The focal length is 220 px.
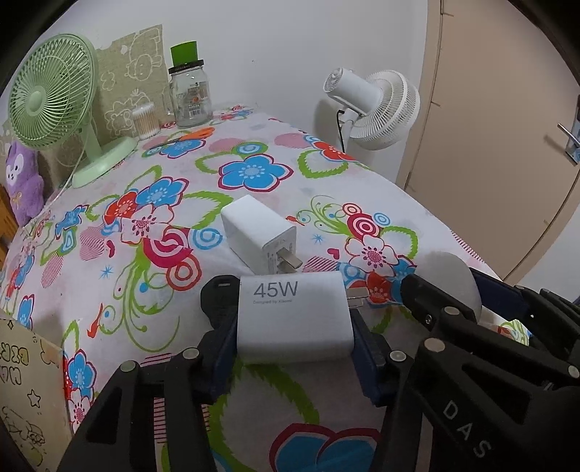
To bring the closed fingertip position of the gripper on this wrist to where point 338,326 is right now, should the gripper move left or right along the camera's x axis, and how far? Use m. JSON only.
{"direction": "right", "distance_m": 0.022}

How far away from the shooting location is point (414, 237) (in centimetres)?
17.0

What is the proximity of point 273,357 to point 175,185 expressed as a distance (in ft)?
0.712

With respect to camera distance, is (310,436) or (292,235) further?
(292,235)

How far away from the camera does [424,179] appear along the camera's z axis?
978 mm

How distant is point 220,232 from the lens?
0.173 metres

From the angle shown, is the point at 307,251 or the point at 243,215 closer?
the point at 243,215

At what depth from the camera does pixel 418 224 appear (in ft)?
0.590

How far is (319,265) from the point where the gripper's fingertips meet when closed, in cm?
3.9

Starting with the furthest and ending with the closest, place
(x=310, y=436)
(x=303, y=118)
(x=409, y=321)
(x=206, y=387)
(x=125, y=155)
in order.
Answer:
(x=303, y=118)
(x=125, y=155)
(x=409, y=321)
(x=310, y=436)
(x=206, y=387)

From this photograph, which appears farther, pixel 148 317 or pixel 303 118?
pixel 303 118

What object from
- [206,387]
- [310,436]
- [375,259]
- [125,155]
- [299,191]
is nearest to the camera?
[206,387]

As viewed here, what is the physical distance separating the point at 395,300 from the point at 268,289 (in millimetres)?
85

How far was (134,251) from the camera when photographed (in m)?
0.162

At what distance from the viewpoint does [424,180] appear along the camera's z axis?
98.2cm

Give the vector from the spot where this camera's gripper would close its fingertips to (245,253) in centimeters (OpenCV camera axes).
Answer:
(-2.9, -3.5, 1.0)

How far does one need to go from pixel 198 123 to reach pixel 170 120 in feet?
0.462

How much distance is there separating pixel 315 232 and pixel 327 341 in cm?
9.6

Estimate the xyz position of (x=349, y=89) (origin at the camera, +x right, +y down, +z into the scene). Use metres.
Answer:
(0.152, -0.433, 0.458)

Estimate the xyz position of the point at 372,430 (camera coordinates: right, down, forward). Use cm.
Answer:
(4.2, 9.3, 8.5)

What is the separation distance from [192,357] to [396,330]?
0.374ft

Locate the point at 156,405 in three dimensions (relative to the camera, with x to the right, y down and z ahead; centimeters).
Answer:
(-8.0, 8.9, 9.0)

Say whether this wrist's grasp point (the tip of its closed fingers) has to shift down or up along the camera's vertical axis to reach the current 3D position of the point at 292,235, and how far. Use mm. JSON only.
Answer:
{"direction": "up", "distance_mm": 45}

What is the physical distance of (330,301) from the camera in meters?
0.108

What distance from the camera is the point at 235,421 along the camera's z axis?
3.56 inches

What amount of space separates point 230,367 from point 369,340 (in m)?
0.060

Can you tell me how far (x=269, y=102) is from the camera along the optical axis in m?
0.543
